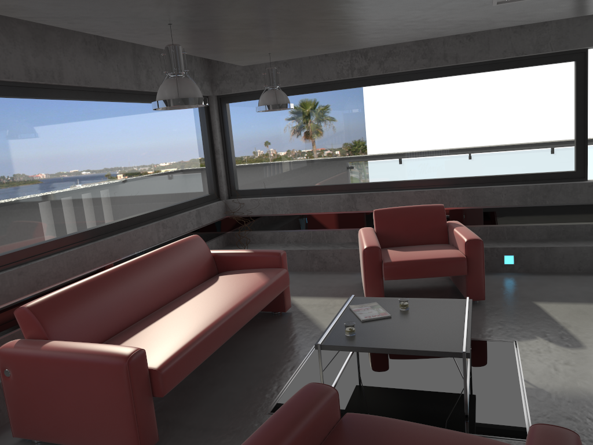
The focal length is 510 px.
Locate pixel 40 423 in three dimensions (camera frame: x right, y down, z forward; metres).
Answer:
(-1.61, 1.26, 3.23)

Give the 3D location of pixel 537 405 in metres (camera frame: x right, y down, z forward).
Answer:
(1.52, 1.15, 3.25)

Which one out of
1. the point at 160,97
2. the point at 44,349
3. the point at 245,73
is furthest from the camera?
the point at 245,73

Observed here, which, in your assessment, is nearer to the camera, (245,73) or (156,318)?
(156,318)

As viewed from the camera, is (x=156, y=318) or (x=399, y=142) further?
(x=399, y=142)

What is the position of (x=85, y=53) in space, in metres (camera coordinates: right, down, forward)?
(-2.02, -1.62, 4.93)

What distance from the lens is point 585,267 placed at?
5.74 m

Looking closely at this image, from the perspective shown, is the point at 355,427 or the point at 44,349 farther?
the point at 44,349

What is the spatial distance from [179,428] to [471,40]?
521 cm

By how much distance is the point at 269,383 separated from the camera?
3.86 m

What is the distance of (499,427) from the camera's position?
305cm

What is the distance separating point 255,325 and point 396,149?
3.10 m

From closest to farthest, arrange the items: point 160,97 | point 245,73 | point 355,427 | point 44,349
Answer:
point 355,427, point 44,349, point 160,97, point 245,73

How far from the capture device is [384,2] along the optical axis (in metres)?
3.47

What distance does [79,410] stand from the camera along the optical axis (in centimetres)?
309

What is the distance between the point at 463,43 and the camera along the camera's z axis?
606cm

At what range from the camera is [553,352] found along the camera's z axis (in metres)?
3.93

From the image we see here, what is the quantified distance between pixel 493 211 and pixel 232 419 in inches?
170

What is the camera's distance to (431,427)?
2237 mm

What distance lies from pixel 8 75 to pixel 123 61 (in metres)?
1.51

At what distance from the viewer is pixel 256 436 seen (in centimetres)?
202

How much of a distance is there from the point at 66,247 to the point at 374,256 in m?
2.91

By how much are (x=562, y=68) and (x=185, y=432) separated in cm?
558
